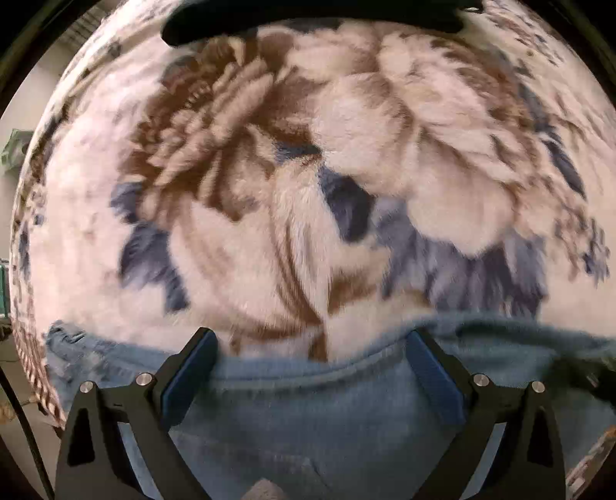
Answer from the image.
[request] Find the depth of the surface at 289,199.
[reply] 12.1 cm
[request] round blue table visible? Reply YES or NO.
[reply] NO
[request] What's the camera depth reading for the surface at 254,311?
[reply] 11.7 cm
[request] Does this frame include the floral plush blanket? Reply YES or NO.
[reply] YES
